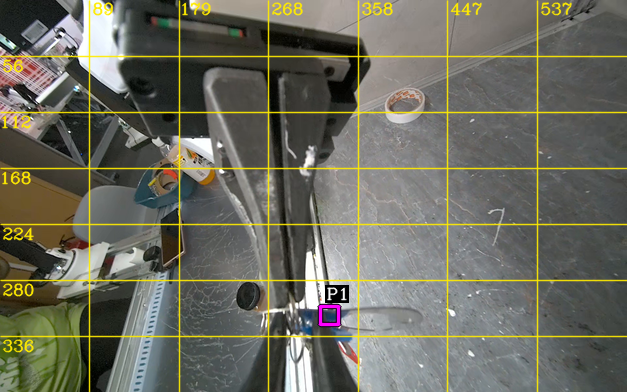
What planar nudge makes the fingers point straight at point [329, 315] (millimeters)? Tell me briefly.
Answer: The move is 14 mm right and 5 mm up.
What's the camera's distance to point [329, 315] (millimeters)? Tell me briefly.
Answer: Depth: 91 mm.
